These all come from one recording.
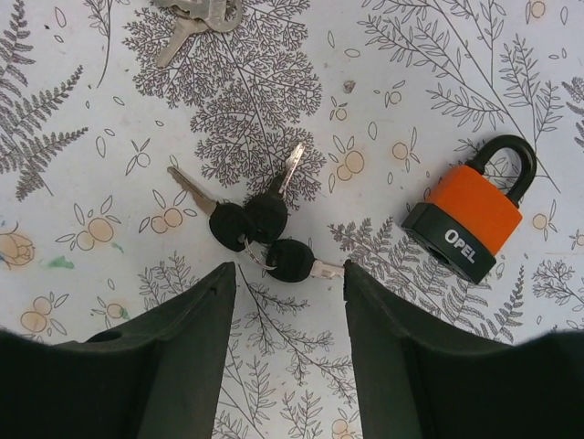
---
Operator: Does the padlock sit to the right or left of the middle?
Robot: right
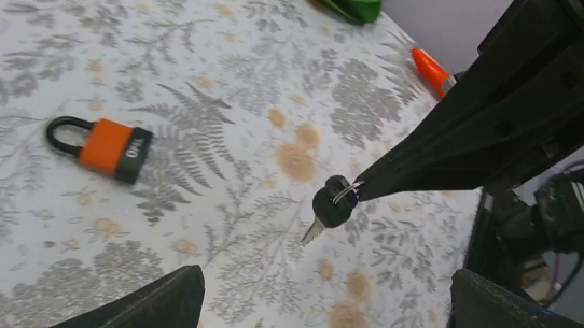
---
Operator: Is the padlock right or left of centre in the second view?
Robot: left
